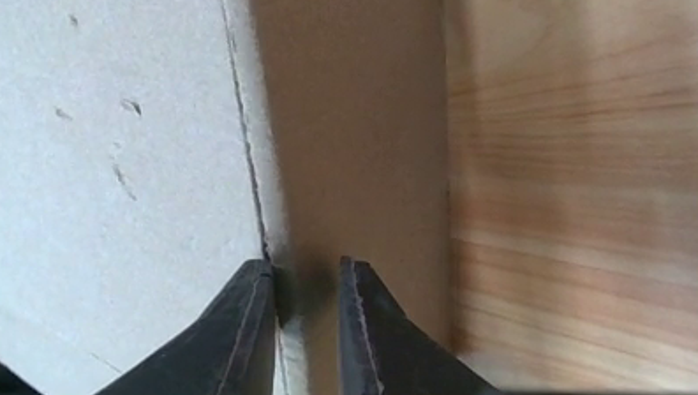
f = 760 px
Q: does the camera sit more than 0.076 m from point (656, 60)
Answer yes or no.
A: Yes.
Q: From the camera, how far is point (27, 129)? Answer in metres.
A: 0.196 m.
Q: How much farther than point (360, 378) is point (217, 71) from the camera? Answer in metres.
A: 0.043 m.
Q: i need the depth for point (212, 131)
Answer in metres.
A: 0.139 m.
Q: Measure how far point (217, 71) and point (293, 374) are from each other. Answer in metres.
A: 0.063 m.
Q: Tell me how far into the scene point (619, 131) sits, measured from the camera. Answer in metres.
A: 0.137 m.
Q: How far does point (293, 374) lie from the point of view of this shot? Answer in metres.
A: 0.153 m.
